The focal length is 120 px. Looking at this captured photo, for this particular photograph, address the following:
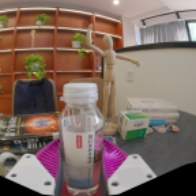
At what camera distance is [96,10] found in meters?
2.15

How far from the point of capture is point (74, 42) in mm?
2078

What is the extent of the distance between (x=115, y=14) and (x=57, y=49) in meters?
1.69

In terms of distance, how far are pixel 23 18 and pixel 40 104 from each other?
6.638ft

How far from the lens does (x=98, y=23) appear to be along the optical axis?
2374mm

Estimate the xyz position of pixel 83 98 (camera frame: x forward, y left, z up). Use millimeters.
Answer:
(99, 12, -1)

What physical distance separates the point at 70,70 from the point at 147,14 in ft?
7.73

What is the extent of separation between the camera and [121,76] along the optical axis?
1.10 meters

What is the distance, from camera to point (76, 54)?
7.602ft

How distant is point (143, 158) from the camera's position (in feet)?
0.86

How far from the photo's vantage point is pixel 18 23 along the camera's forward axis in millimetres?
1550

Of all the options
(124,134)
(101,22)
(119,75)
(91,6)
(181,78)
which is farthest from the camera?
(101,22)

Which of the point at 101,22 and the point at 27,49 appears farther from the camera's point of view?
the point at 101,22

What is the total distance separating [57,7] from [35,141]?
244.3 cm

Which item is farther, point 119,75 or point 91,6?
point 91,6

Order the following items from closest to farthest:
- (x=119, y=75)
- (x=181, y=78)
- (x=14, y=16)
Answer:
(x=181, y=78), (x=119, y=75), (x=14, y=16)

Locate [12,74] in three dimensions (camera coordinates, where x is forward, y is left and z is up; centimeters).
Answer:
(172.1, 152.6, 41.9)

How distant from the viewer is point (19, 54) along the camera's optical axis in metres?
1.78

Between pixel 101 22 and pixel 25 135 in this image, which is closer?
pixel 25 135

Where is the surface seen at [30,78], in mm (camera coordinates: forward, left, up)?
(1811, 1162, 336)

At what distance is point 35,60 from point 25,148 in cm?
195.1

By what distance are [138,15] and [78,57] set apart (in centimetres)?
191.5

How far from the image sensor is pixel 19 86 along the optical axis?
767mm
